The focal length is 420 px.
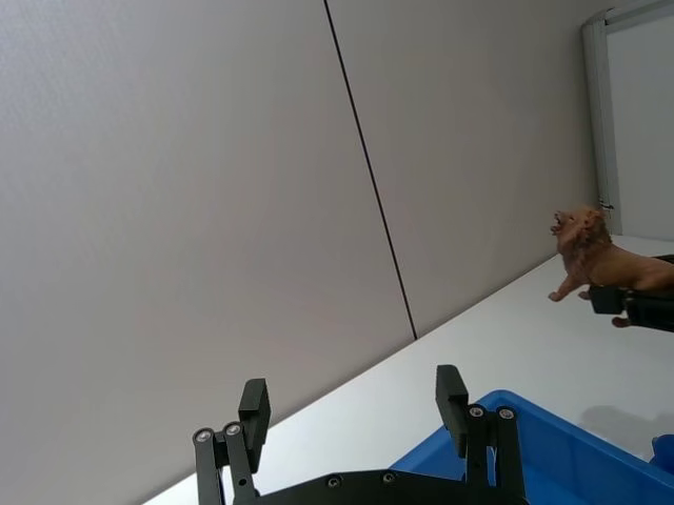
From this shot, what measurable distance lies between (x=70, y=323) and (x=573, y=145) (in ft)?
2.536

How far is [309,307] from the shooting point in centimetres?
53.0

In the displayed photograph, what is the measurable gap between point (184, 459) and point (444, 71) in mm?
596

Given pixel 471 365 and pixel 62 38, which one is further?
pixel 471 365

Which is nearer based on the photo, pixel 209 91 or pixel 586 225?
pixel 586 225

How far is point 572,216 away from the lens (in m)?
0.297

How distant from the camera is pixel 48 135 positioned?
38.1cm

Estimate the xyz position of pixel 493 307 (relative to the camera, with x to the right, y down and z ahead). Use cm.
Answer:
(23.1, 9.2, 62.0)

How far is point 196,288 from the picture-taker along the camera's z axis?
1.519ft

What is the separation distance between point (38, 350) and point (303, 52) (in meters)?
0.421

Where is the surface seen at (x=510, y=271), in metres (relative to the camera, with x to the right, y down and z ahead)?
(0.283, 0.042, 0.684)

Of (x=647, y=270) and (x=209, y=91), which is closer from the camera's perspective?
(x=647, y=270)

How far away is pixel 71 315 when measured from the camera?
41.1 centimetres

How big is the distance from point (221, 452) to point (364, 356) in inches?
17.49

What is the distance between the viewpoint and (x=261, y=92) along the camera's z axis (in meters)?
0.463

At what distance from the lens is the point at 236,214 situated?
471 millimetres

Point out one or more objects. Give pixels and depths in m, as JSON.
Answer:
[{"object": "box", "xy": [527, 437], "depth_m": 0.344}, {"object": "brown doll", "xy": [590, 258], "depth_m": 0.288}, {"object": "wall", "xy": [190, 210], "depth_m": 0.447}]

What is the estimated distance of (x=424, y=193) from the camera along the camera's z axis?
58.4cm
